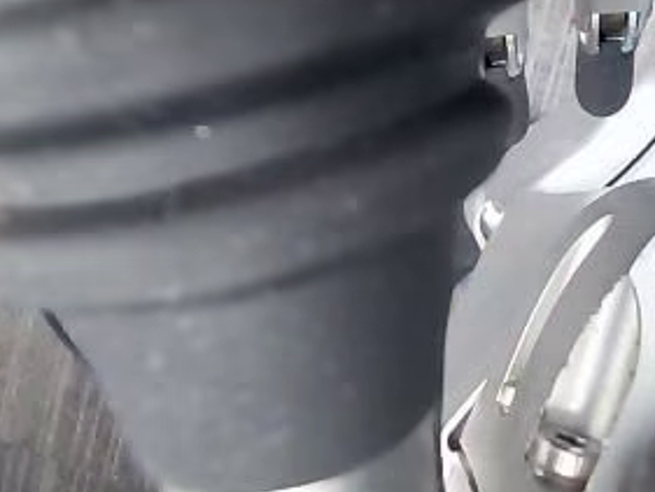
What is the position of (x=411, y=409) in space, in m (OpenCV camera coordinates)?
(0.008, 0.016, 0.068)

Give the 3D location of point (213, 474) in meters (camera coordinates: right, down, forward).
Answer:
(-0.010, 0.021, 0.068)

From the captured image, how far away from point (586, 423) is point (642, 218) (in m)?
0.048

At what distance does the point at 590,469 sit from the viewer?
0.339 ft

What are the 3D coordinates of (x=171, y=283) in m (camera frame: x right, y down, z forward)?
(-0.012, 0.003, 0.056)

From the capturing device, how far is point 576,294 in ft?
0.417

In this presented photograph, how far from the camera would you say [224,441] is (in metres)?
0.065

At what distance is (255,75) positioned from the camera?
51 millimetres

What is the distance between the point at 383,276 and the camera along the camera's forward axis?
0.061 meters

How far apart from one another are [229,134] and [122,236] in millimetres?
12

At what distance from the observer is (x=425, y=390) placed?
0.069 m

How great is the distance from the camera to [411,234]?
0.061 m

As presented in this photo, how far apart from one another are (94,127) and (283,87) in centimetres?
1.4

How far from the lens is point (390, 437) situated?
0.067m

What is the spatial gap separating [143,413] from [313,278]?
21 mm

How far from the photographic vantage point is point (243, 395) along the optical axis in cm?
6.3
